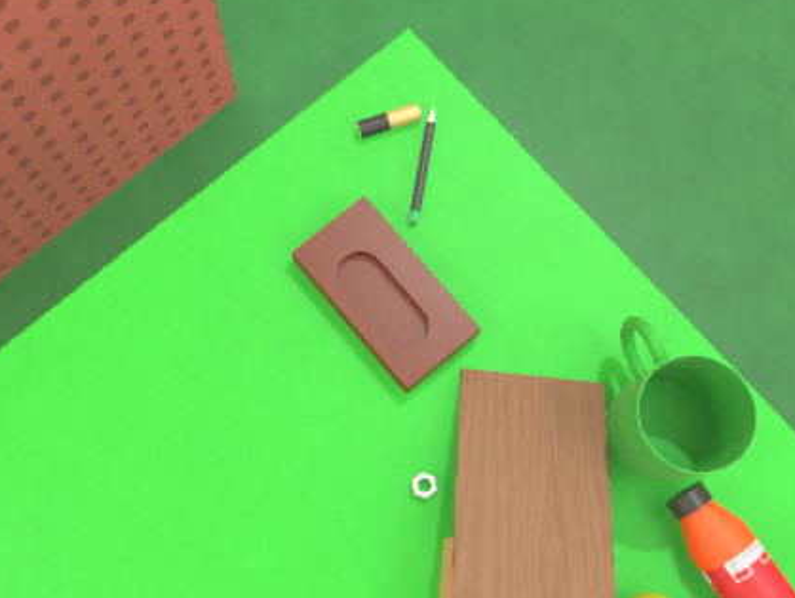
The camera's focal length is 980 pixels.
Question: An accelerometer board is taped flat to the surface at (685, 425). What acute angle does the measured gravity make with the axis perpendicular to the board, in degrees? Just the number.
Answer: 0

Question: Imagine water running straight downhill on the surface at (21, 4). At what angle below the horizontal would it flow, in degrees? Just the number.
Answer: 90

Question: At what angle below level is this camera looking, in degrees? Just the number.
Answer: 75

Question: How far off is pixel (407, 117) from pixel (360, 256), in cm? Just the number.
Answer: 12.0

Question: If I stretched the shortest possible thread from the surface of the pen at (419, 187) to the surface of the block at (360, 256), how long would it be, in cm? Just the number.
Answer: 1.7

